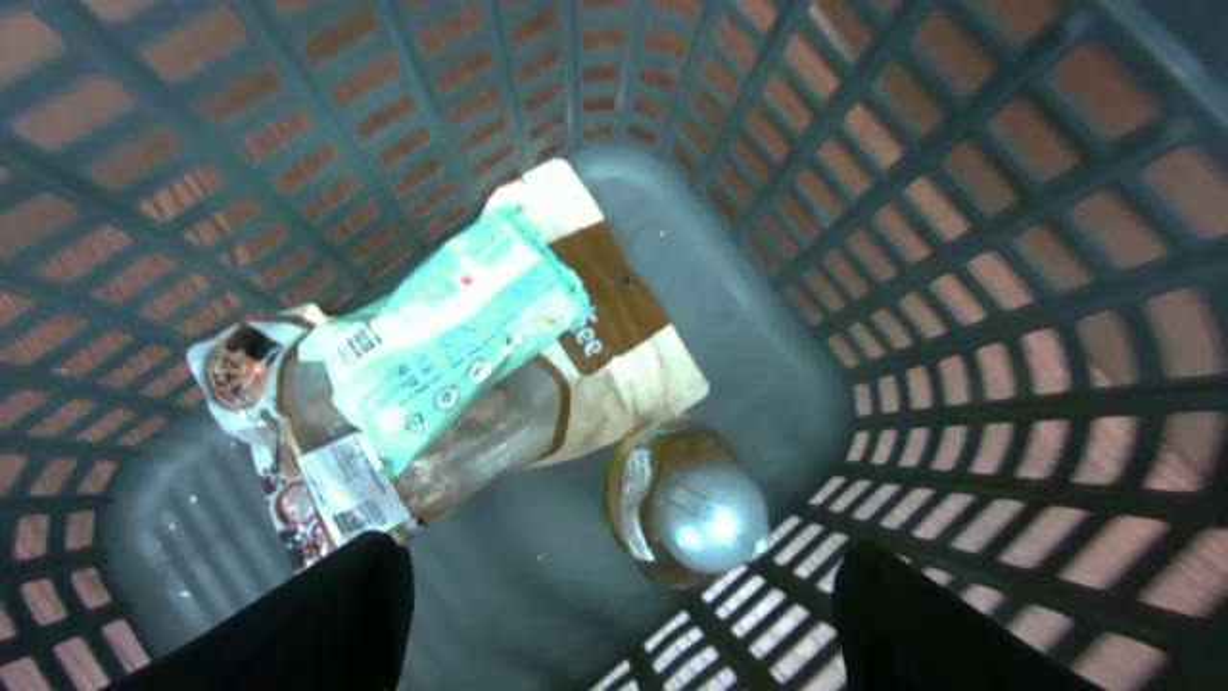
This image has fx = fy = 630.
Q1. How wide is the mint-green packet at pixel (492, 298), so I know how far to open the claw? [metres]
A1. Roughly 0.064 metres.

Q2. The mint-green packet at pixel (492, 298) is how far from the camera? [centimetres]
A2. The depth is 28.9 centimetres.

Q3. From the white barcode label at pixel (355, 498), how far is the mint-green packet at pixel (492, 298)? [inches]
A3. roughly 4.4 inches

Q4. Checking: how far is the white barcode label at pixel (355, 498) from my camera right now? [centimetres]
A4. The depth is 28.9 centimetres.

